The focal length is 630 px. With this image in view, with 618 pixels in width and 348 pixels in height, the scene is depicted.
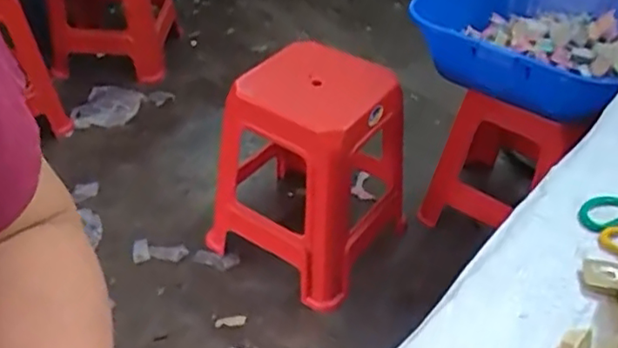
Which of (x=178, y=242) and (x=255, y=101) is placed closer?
(x=255, y=101)

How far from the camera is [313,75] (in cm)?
135.1

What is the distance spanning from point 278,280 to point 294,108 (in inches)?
17.88

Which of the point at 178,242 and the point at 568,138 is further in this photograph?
the point at 178,242

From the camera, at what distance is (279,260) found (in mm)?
1542

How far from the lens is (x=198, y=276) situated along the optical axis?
1.627m

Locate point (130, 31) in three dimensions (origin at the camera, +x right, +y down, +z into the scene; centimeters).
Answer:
(-60.7, -48.3, 213.8)

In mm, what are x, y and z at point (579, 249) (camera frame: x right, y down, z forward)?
(328, 91, 763)

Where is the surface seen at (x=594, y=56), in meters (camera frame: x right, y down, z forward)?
(0.626, -0.256, 1.378)

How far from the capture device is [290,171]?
5.749 feet

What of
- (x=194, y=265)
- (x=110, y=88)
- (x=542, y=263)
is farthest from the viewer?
(x=110, y=88)

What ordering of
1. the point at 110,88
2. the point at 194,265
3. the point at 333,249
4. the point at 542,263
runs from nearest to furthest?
the point at 542,263, the point at 333,249, the point at 194,265, the point at 110,88

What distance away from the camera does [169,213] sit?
1761 mm

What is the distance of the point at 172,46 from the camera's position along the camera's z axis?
2.325 meters

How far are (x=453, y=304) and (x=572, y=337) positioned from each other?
0.409ft

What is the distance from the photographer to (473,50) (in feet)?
4.232

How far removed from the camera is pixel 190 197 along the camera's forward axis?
69.61 inches

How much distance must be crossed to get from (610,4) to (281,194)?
0.963m

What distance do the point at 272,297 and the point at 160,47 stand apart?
1067mm

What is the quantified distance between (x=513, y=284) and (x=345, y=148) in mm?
643

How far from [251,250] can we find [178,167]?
400mm

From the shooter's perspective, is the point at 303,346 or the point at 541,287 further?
the point at 303,346

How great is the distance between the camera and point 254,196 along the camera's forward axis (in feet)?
6.033
